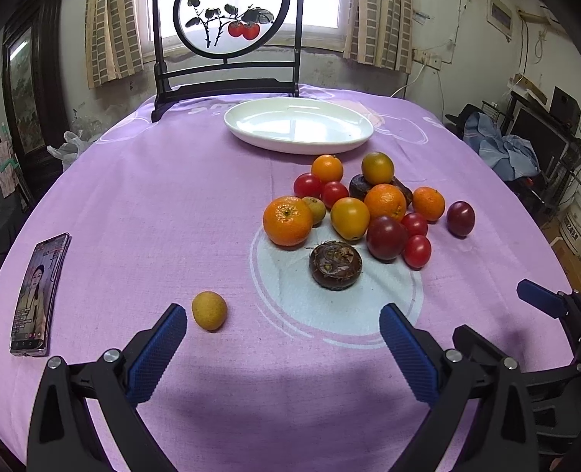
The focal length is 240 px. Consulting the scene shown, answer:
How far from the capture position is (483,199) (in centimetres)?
29.8

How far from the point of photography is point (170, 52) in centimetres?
78.4

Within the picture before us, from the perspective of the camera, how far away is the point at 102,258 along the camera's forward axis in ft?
0.60

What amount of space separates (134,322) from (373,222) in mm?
217

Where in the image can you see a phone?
[41, 289]

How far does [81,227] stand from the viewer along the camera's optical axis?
20.7 centimetres

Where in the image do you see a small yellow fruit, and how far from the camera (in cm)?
[209, 310], 14.3 cm

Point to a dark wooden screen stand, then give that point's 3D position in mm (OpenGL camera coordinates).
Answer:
(228, 84), at (-148, 375, -480)

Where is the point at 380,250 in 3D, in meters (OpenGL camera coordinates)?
(0.078, -0.012, -0.193)

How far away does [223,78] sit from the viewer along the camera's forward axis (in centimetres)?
95.6

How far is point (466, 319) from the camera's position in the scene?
0.16 m

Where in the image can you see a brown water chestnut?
(335,266)

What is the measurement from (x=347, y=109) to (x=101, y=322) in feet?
1.68

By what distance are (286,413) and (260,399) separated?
0.02 m

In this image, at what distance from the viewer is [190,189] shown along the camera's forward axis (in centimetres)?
25.9

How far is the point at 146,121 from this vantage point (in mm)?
441

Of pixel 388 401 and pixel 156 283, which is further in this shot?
pixel 156 283

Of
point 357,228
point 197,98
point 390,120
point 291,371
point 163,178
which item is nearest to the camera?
point 291,371

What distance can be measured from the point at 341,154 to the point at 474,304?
271 mm

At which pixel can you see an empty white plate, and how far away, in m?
(298, 125), 0.397 m

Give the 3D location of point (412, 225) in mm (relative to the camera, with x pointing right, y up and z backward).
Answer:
(121, 11, -210)

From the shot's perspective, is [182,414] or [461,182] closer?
[182,414]
